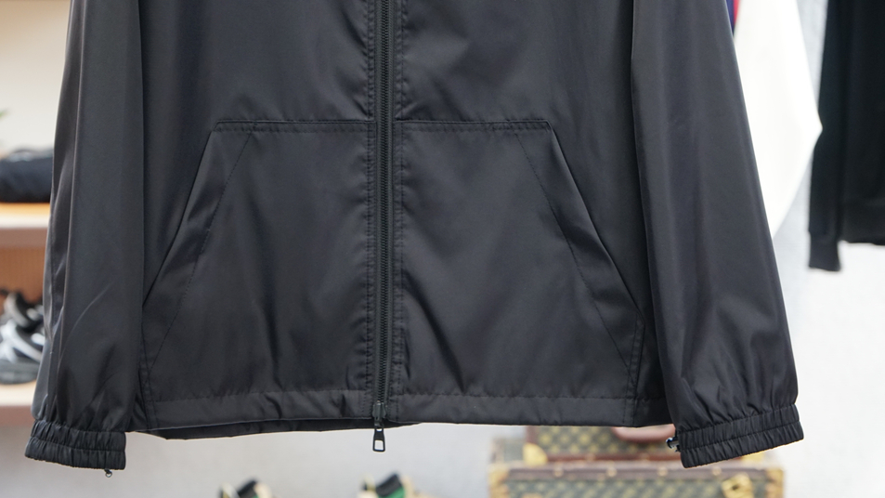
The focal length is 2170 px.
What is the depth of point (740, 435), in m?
2.07
